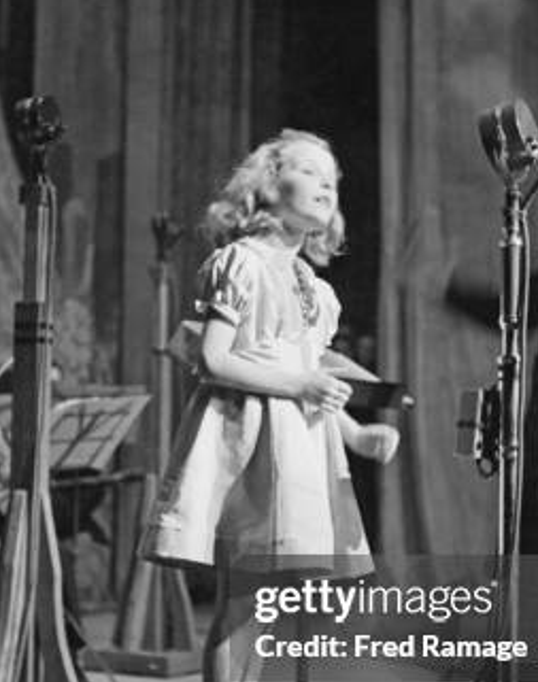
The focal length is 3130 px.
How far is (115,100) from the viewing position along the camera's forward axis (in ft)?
48.3

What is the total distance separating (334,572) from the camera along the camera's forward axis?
6.13 m

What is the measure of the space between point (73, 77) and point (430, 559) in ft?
17.7

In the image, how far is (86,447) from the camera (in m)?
10.8

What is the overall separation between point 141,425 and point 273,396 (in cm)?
888

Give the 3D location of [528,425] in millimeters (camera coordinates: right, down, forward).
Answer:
(654, 214, 7896)

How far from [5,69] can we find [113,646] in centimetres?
362

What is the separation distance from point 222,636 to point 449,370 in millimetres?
4575

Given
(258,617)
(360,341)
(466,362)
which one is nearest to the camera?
(258,617)

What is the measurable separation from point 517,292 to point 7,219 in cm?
880

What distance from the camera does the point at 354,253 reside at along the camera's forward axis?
1271 centimetres

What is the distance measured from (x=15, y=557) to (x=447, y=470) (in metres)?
2.49

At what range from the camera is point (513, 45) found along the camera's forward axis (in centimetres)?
1046

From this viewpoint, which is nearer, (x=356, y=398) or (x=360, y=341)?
(x=356, y=398)

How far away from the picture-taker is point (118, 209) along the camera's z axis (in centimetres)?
1497

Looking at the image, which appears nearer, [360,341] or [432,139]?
[432,139]

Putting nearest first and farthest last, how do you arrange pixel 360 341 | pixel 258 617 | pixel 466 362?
1. pixel 258 617
2. pixel 466 362
3. pixel 360 341

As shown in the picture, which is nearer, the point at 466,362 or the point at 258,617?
the point at 258,617

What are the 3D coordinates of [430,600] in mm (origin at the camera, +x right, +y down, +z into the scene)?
(358, 574, 6922)

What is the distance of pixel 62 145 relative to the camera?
13.5 metres

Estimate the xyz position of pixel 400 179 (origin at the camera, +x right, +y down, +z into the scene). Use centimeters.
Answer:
(45, -55, 1070)

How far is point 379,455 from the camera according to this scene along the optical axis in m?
6.21

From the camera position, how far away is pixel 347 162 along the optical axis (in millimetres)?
12995
